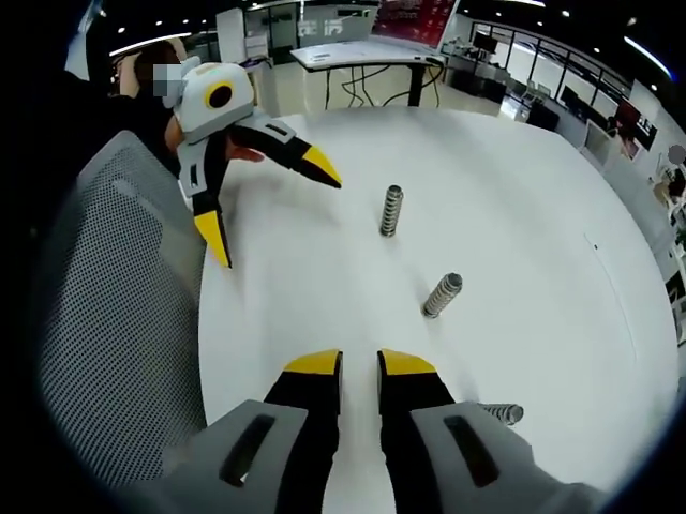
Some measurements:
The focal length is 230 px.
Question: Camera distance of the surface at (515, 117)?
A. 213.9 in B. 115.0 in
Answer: B.

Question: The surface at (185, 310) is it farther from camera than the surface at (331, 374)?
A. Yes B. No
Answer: A.

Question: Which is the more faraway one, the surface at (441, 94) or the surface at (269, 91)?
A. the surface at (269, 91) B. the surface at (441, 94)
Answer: B.

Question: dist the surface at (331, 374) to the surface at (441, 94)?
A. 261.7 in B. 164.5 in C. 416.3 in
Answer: B.

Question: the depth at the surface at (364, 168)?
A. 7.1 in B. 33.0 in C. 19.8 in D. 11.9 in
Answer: D.

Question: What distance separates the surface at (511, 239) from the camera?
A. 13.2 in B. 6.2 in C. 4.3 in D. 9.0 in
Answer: D.

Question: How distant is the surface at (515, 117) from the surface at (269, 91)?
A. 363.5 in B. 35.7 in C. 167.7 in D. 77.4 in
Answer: C.

